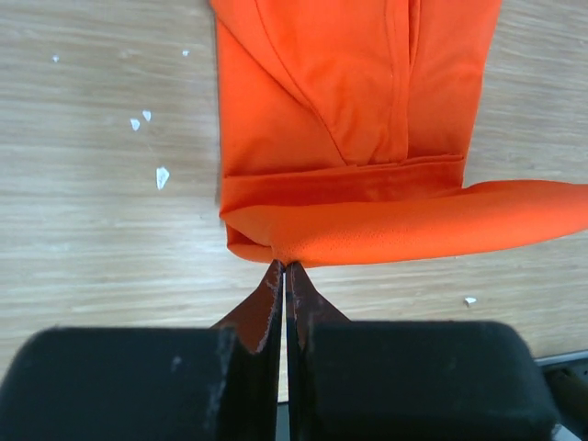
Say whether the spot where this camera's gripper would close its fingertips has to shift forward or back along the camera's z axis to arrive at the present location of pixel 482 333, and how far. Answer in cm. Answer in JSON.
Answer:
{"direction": "back", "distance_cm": 11.5}

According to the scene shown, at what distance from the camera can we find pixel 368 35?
27.7cm

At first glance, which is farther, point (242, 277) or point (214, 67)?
point (242, 277)

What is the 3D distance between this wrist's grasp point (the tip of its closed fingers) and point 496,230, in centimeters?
10.6

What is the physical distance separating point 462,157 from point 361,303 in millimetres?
168

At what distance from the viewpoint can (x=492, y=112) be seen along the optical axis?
343mm

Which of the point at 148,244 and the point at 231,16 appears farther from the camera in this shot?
the point at 148,244

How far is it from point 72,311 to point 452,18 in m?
0.383

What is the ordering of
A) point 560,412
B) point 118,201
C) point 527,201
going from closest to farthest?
point 527,201
point 118,201
point 560,412

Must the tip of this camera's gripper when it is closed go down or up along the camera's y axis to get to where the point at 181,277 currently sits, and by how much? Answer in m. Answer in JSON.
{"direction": "down", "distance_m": 0.027}

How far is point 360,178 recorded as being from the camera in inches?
11.89

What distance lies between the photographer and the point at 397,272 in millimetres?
360

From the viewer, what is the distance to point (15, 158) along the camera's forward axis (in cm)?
23.8

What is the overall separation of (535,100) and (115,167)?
39.0 cm

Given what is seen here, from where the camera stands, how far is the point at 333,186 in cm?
29.8

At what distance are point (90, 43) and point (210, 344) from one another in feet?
0.883

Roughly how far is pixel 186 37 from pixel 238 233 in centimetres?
14.3

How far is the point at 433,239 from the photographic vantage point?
0.539 ft

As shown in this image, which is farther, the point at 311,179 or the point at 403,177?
the point at 403,177

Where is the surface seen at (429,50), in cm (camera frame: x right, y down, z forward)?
(11.1, -14.2, 29.5)

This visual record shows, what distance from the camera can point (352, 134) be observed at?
0.295 m

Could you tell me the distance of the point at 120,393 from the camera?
3.0 cm

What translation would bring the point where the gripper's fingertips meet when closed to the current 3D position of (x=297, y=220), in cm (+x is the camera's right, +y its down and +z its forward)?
(0.4, -1.9, 1.2)

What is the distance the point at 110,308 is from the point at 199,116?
0.166 meters

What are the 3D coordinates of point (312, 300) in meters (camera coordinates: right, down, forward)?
(0.005, 0.021, 0.098)

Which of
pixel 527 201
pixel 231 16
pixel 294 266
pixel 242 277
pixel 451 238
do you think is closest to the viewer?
pixel 294 266

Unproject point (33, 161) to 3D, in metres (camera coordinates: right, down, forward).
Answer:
(-0.177, -0.041, 0.241)
